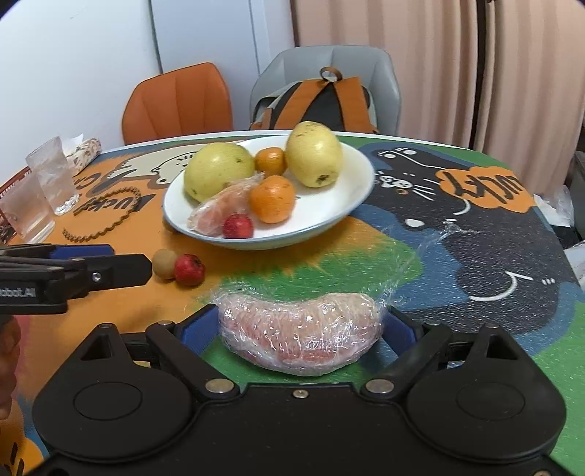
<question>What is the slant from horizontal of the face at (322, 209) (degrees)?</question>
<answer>8 degrees.</answer>
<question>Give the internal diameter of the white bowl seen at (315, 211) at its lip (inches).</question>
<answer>7.4 inches.</answer>
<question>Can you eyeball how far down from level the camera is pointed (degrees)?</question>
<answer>40 degrees.</answer>
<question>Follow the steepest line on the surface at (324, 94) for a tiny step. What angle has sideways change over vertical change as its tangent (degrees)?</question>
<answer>56 degrees.</answer>
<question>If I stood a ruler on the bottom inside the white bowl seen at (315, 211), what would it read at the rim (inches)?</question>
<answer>1.3 inches.</answer>
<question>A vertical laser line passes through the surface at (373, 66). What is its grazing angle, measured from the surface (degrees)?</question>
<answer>35 degrees.</answer>
